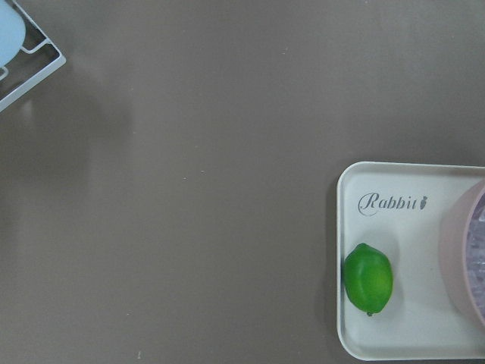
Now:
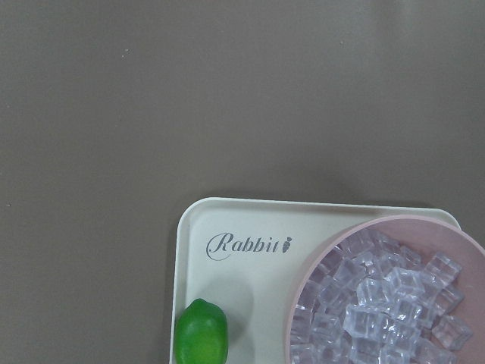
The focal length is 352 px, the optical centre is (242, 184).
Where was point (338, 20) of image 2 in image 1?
[449, 19]
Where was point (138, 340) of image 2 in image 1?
[307, 283]
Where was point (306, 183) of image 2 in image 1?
[435, 151]
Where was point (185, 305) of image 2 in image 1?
[344, 253]
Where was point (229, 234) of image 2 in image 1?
[376, 194]
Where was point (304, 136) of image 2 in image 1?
[430, 112]
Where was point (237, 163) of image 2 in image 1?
[377, 135]
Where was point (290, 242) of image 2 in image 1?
[426, 200]
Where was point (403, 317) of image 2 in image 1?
out of view
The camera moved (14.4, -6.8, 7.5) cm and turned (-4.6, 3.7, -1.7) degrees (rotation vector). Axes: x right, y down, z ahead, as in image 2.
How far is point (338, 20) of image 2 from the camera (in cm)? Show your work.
Match in image 1: (449, 19)
Lens distortion: small
With the camera's turn undone = (449, 19) rotated by (4.6, -3.7, 1.7) degrees = (432, -4)
Parallax in x = 432 - 338 = 94 px
Pixels from centre = 432 - 242 = 190 px
Depth = (focal length * move right - pixels from centre * move ahead) / parallax = (352 * 14.4 - 190 * 7.5) / 94 = (5068.8 - 1425) / 94 = 3643.8 / 94 = 38.8 cm
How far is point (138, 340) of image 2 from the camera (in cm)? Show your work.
Match in image 1: (307, 283)
Lens distortion: small
With the camera's turn undone = (307, 283) rotated by (4.6, -3.7, 1.7) degrees = (280, 254)
Parallax in x = 280 - 138 = 142 px
Pixels from centre = 280 - 242 = 38 px
Depth = (focal length * move right - pixels from centre * move ahead) / parallax = (352 * 14.4 - 38 * 7.5) / 142 = (5068.8 - 285) / 142 = 4783.8 / 142 = 33.7 cm
